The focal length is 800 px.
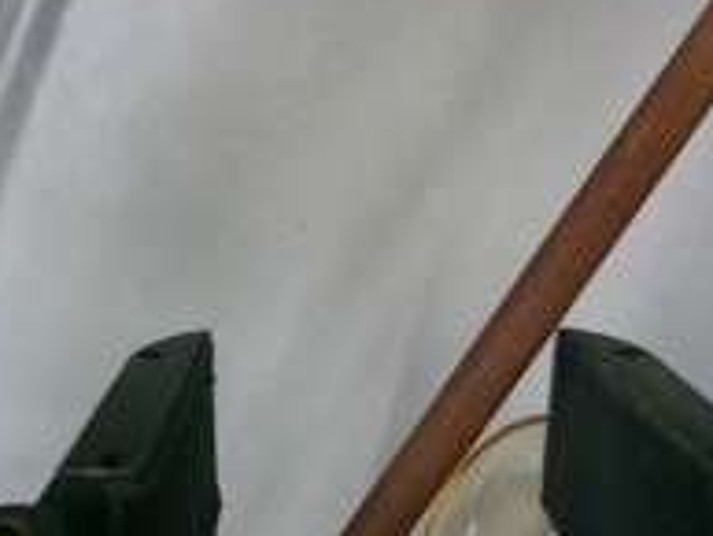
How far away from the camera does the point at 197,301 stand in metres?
0.168

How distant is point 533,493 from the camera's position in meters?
0.147

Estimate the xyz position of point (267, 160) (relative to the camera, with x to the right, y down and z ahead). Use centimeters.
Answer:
(-1.9, -2.3, 17.5)

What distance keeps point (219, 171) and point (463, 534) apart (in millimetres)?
91

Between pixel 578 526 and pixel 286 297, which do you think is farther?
pixel 286 297

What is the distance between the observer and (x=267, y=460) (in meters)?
0.156

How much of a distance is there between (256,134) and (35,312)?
0.062 meters

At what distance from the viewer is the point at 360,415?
15.6 centimetres

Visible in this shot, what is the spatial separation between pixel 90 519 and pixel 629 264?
119 mm

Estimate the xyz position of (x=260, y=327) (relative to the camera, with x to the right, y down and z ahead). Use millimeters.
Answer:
(-20, 12, 164)

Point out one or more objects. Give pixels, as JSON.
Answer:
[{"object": "stick", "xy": [570, 256]}]

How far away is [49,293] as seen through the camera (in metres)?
0.174

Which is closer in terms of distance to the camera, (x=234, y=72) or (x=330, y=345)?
(x=330, y=345)

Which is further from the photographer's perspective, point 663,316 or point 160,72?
point 160,72

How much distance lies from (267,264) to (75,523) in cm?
10.3

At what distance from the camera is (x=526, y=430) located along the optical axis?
0.494ft

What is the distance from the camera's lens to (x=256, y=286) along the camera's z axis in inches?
6.58

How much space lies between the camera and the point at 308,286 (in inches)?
6.52
